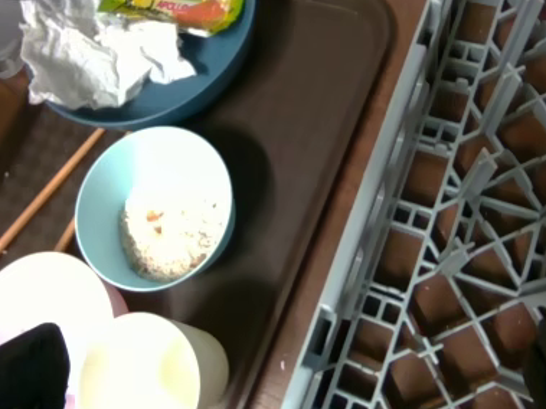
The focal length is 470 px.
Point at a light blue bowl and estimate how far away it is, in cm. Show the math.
Location: (164, 159)
Edge pixels: (80, 246), (227, 172)
Size in pixels = √((227 − 80)² + (246 − 172)²) = 165 px
Actual size ≈ 11.7 cm
Distance = focal length × actual size ÷ size in pixels = 470 × 11.7 ÷ 165 = 33.3 cm
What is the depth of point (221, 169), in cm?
33.1
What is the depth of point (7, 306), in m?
0.338
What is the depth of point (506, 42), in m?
0.320
